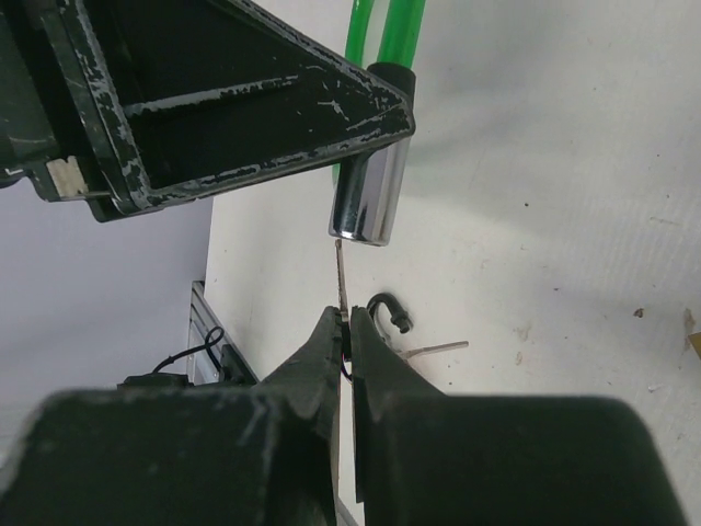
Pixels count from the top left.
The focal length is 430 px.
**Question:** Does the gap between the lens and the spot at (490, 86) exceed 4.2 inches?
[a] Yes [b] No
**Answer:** [a] Yes

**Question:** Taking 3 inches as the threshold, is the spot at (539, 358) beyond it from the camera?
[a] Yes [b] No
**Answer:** [a] Yes

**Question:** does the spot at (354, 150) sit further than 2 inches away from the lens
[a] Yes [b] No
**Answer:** [a] Yes

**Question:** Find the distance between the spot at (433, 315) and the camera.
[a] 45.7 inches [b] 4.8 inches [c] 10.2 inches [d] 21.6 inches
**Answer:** [c] 10.2 inches

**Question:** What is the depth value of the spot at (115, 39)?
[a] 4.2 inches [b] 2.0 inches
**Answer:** [a] 4.2 inches

